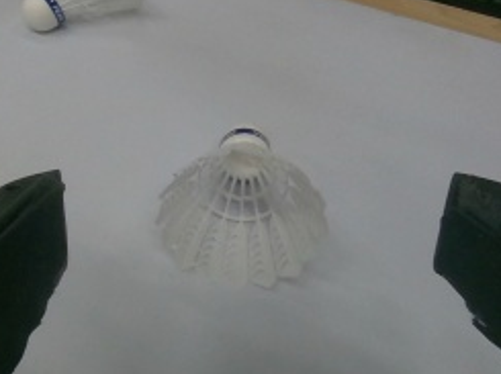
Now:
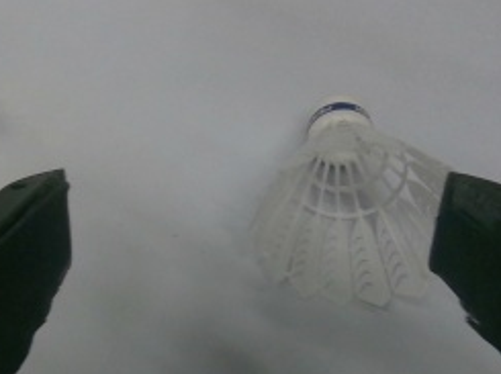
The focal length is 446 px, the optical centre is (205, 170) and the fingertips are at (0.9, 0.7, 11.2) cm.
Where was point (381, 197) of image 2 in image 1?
[274, 203]
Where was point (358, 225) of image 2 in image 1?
[256, 226]
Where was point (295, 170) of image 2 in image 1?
[203, 180]
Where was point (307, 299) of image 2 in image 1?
[210, 284]
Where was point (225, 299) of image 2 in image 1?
[142, 284]
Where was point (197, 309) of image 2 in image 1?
[119, 293]
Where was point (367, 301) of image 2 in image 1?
[258, 284]
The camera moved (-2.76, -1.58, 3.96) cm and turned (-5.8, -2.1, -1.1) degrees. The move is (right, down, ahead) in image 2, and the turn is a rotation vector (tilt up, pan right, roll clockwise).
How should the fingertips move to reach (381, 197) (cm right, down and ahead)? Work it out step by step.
In image 1: (274, 203)
Lens distortion: small
With the camera's turn undone = (274, 203) rotated by (5.8, 2.1, 1.1) degrees = (290, 159)
Disparity in x = 290 − 381 = -91 px
Pixels from centre = 290 − 205 = 85 px
Depth = (focal length × move right − pixels from centre × move ahead) ÷ disparity = (446 × (-2.76) − 85 × 3.96) ÷ (-91) = (-1230.96 − 336.6) ÷ (-91) = -1567.56 ÷ (-91) = 17.2 cm
Right of the camera = (x − centre x) × depth ÷ focal length = (381 − 205) × 17.2 ÷ 446 = 6.8 cm
Down from the camera = (y − centre y) × depth ÷ focal length = (197 − 170) × 17.2 ÷ 446 = 1.0 cm
Offset = (right, down, depth) − fingertips = (6.8, 1.0, 17.2) − (0.9, 0.7, 11.2) = (5.9, 0.3, 6.0) cm
Between the fingers? no
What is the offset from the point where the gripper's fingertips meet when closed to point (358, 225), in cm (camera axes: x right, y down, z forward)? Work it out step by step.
In image 1: (256, 226)
Lens distortion: small
With the camera's turn undone = (256, 226) rotated by (5.8, 2.1, 1.1) degrees = (272, 182)
Disparity in x = 272 − 358 = -86 px
Pixels from centre = 272 − 205 = 67 px
Depth = (focal length × move right − pixels from centre × move ahead) ÷ disparity = (446 × (-2.76) − 67 × 3.96) ÷ (-86) = (-1230.96 − 265.32) ÷ (-86) = -1496.28 ÷ (-86) = 17.4 cm
Right of the camera = (x − centre x) × depth ÷ focal length = (358 − 205) × 17.4 ÷ 446 = 6.0 cm
Down from the camera = (y − centre y) × depth ÷ focal length = (225 − 170) × 17.4 ÷ 446 = 2.1 cm
Offset = (right, down, depth) − fingertips = (6.0, 2.1, 17.4) − (0.9, 0.7, 11.2) = (5.1, 1.4, 6.2) cm
Between the fingers? no
